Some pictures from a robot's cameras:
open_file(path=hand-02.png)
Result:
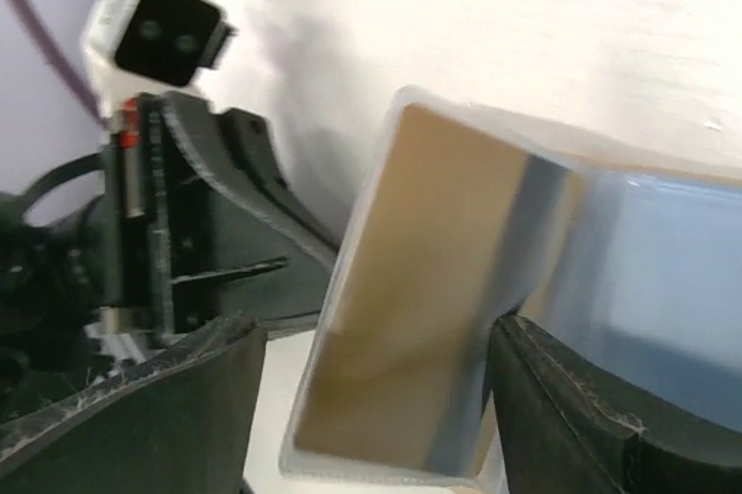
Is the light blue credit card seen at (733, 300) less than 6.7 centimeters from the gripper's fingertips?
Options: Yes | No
No
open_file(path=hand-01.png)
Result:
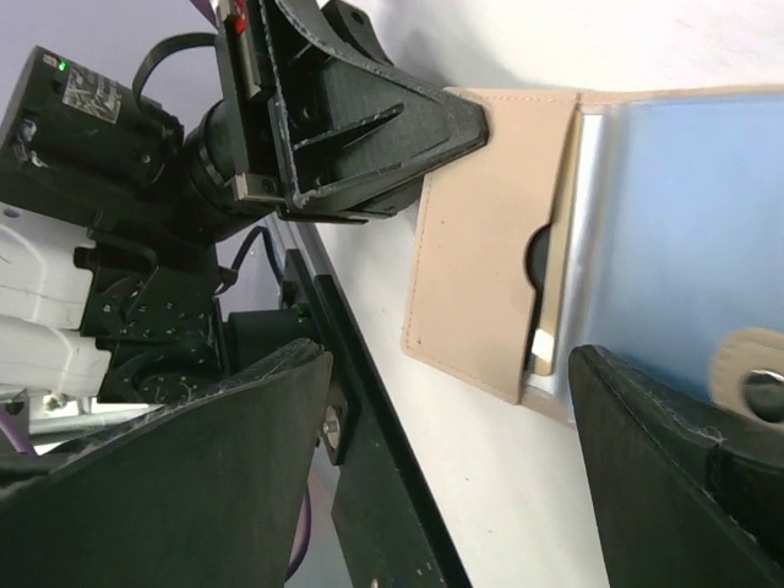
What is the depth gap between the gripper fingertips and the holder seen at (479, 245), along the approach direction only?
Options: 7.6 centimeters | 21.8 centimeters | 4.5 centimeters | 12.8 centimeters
4.5 centimeters
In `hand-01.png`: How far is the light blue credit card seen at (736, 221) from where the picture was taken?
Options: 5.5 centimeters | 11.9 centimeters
11.9 centimeters
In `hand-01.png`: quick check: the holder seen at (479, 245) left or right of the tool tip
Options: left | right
right
